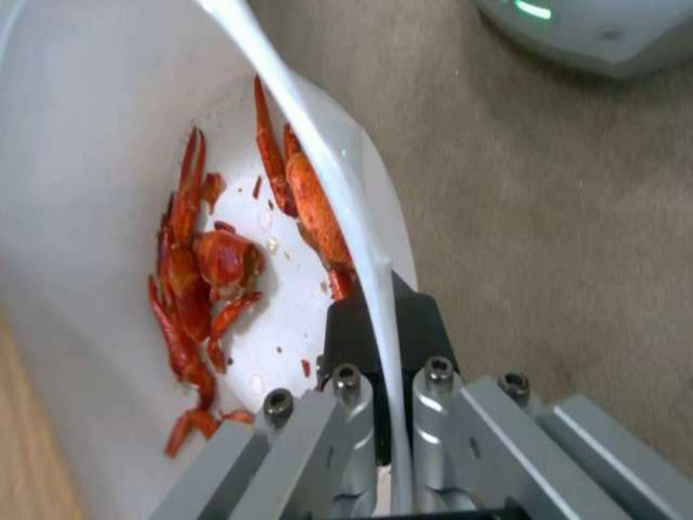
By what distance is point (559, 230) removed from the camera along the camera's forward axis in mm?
676

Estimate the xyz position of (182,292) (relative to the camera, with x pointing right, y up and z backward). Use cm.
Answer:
(-9.7, -1.4, -20.8)

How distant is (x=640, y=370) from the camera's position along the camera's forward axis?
2.010 feet

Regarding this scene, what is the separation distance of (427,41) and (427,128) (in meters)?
0.153

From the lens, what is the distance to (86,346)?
203 millimetres

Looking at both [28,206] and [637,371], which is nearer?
[28,206]

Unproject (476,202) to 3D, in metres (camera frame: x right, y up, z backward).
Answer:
(0.278, 0.092, -0.758)

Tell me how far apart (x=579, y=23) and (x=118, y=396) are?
2.060 feet

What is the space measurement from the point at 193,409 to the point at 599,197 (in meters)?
0.718

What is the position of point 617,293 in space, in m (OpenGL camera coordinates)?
(0.486, -0.045, -0.629)

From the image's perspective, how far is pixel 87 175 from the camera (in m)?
0.191

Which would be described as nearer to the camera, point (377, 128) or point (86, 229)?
point (86, 229)

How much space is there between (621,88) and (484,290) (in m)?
0.363

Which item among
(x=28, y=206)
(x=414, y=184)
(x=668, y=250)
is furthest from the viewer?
(x=414, y=184)

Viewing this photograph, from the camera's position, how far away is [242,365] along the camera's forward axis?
8.52 inches

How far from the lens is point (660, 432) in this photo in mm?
600

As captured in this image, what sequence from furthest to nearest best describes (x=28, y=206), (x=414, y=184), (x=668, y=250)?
1. (x=414, y=184)
2. (x=668, y=250)
3. (x=28, y=206)

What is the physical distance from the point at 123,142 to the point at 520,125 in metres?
0.723

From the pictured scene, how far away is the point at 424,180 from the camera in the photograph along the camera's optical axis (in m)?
0.822

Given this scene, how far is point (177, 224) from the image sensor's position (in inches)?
8.32

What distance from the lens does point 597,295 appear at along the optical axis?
0.644 metres

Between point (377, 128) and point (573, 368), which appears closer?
point (573, 368)

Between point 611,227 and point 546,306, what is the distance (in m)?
0.153
